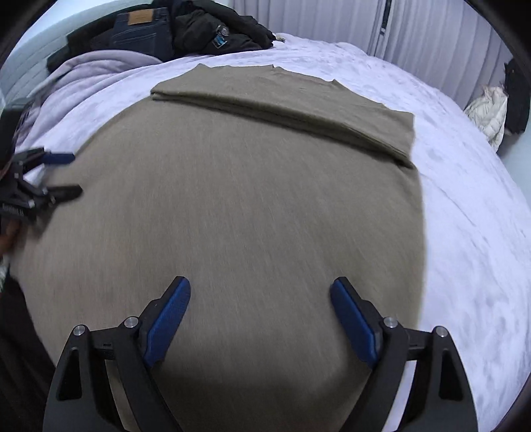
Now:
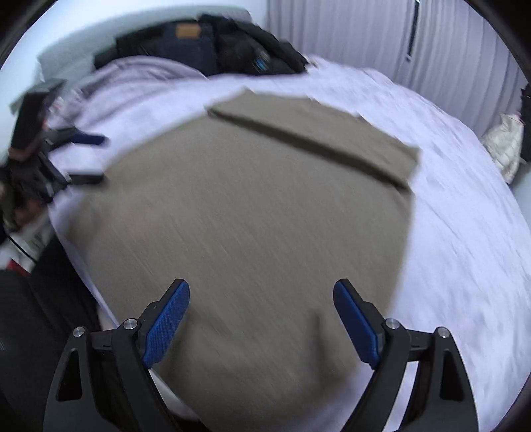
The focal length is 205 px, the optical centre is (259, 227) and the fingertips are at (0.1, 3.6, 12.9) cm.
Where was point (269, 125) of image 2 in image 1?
[225, 98]
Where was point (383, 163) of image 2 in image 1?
[374, 132]
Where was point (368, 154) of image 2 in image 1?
[354, 122]
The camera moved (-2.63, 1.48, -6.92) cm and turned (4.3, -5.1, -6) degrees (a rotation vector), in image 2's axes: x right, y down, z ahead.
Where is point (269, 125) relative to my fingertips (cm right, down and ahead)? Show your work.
Same point in image 1: (225, 98)
Lens distortion: too large to triangulate
Depth by eye ≈ 29.3 cm
Right of the camera ≈ 1.5 cm
Down from the camera ≈ -16.0 cm
Offset = (right, down, depth) - fingertips = (1.5, -16.0, 29.3) - (0.1, 3.6, 12.9) = (1.4, -19.6, 16.4) cm
Would closing now pinch that exact spot? no
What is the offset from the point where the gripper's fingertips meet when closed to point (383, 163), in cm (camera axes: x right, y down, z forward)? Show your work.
Same point in image 1: (374, 132)
Lens distortion: too large to triangulate
Depth by eye ≈ 24.7 cm
Right of the camera ≈ 18.0 cm
Down from the camera ≈ -9.2 cm
Offset = (right, down, depth) - fingertips = (18.0, -9.2, 24.7) - (0.1, 3.6, 12.9) = (17.9, -12.8, 11.8) cm
Would closing now pinch that exact spot? no
